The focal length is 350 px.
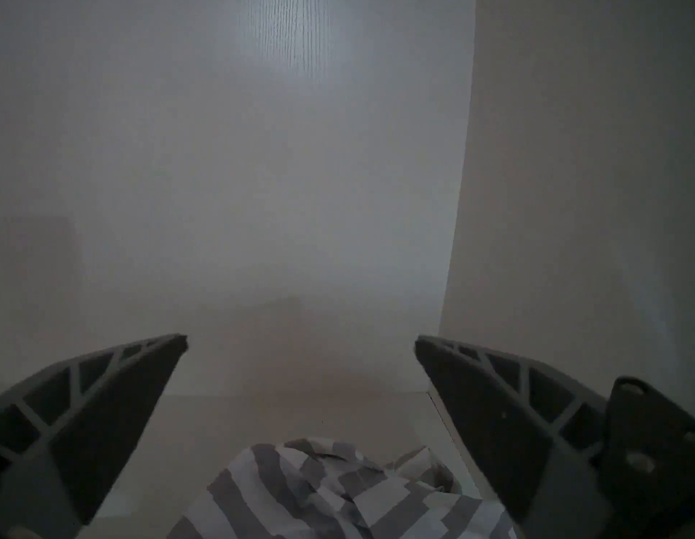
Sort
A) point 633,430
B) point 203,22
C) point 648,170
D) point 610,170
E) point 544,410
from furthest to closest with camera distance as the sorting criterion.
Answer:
point 203,22
point 610,170
point 648,170
point 544,410
point 633,430

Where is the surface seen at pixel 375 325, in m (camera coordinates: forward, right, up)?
(0.485, 0.040, -0.076)

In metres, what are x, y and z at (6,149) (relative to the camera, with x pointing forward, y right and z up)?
(0.322, -0.405, 0.139)

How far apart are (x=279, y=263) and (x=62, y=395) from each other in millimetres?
368

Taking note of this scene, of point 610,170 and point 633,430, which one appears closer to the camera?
point 633,430

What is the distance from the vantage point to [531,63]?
0.287m

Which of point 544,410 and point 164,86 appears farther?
point 164,86

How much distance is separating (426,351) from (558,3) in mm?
307

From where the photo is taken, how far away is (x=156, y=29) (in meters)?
0.312

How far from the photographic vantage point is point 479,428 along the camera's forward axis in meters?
0.085

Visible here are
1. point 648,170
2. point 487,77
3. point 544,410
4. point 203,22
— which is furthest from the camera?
point 487,77

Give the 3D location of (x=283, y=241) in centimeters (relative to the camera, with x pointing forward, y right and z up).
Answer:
(42.2, -7.6, 3.3)

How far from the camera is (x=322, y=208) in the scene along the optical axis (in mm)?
415

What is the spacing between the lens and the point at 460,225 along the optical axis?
1.429 feet

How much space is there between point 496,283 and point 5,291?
61.4 centimetres

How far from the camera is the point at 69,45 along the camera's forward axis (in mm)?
298

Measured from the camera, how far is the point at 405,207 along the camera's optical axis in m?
0.431

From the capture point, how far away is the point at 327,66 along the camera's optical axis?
0.358m

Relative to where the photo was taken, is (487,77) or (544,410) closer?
(544,410)

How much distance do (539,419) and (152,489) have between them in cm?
42.3

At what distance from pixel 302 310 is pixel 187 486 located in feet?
0.790

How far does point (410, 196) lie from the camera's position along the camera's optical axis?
0.426 m

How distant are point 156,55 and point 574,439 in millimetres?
442
